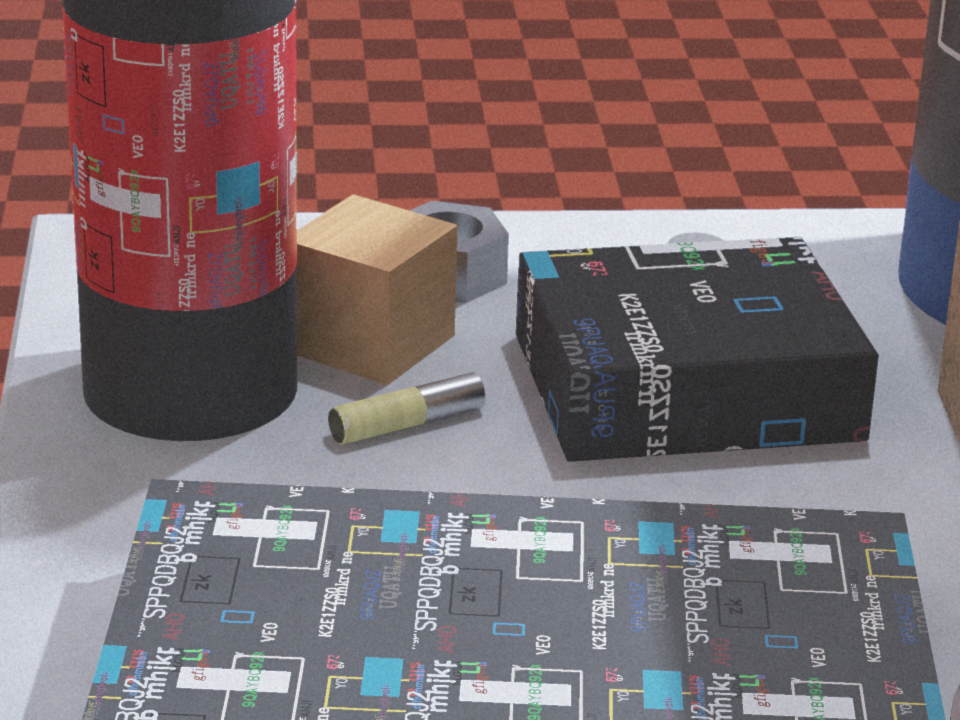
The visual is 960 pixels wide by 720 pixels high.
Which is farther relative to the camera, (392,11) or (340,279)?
(392,11)

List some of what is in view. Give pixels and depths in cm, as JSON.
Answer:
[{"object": "box", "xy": [692, 348], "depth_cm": 69.5}, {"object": "battery", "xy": [406, 408], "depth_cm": 70.3}]

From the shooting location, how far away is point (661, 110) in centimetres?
243.9

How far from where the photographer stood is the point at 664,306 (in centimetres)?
71.6

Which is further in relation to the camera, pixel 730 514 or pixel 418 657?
pixel 730 514

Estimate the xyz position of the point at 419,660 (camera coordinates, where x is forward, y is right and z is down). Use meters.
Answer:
(0.573, -0.013, 0.067)

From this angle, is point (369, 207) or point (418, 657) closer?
point (418, 657)

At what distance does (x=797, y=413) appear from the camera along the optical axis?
0.701 m

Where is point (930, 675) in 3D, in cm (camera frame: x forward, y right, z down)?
(57.4, 10.0, 7.0)

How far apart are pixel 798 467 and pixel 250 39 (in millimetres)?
187

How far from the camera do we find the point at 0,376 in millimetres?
1954

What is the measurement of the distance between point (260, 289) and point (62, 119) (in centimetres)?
173.5

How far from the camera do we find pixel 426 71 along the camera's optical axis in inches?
98.68

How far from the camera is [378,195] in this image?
2.255 metres

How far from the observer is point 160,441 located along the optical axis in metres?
0.699

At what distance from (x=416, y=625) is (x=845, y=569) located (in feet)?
0.343

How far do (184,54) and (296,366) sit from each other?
0.364ft

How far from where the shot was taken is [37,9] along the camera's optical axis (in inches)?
103.18
